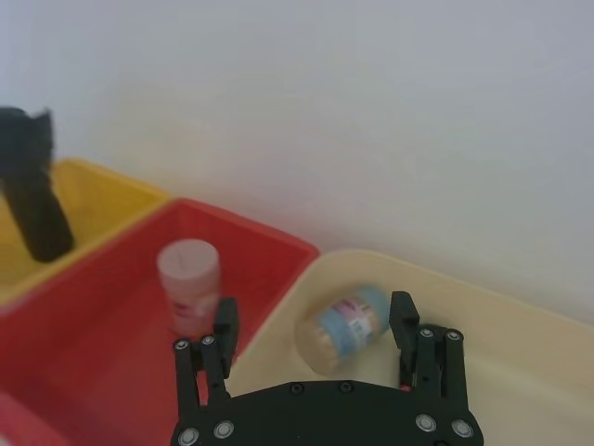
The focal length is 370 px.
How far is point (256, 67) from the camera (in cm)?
30.0
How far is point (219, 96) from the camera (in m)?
0.335
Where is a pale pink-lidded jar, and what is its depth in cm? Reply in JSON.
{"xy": [188, 267], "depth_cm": 26.8}
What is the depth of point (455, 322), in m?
0.267
